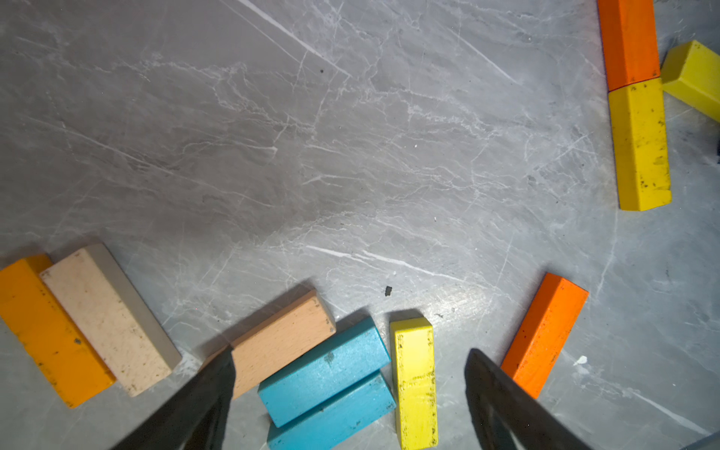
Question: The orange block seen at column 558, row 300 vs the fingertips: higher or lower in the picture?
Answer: In the picture, the orange block seen at column 558, row 300 appears higher than the fingertips.

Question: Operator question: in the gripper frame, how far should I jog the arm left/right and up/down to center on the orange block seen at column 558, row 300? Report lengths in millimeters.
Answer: Aligning the claw with the orange block seen at column 558, row 300 in the gripper frame takes 160 millimeters to the right and 51 millimeters down.

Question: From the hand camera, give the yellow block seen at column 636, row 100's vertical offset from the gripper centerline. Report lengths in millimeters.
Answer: Offset is 78 millimeters up.

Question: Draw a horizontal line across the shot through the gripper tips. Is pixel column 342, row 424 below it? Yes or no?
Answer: Yes.

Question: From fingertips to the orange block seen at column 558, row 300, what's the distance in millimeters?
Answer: About 188 millimeters from the orange block seen at column 558, row 300.

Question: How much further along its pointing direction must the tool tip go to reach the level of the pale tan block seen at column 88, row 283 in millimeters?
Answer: Looks like 56 millimeters.

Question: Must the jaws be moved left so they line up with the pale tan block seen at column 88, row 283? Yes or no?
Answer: Yes

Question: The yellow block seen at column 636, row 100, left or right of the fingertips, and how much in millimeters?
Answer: Looks like 211 millimeters to the right.

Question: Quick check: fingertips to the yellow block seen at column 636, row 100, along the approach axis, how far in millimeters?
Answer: 142 millimeters from the fingertips.

